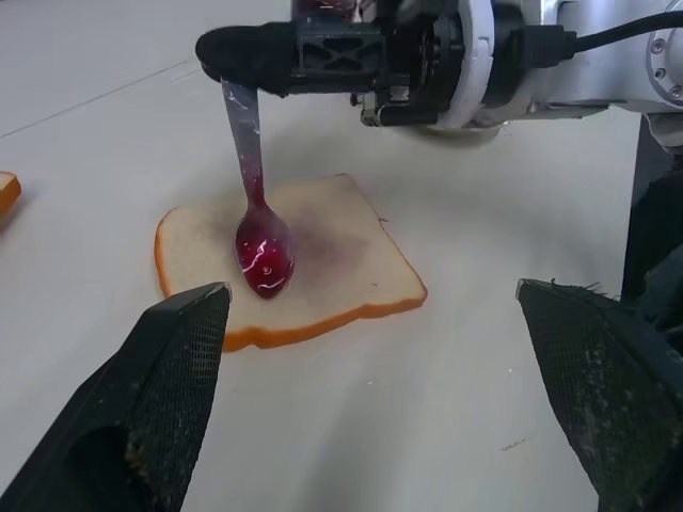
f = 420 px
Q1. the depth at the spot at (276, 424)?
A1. 18.5 cm

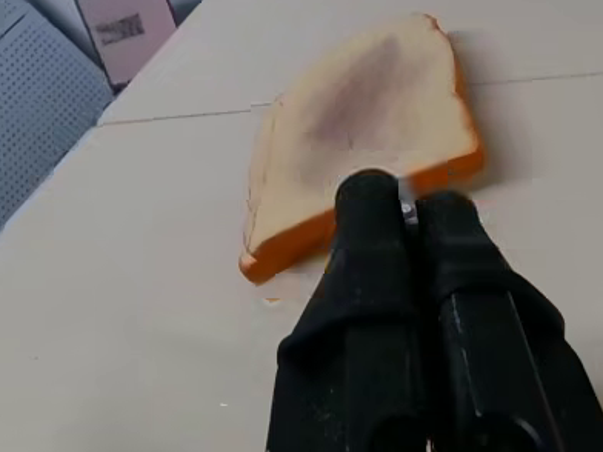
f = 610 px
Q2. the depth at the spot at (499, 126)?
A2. 25.0 cm

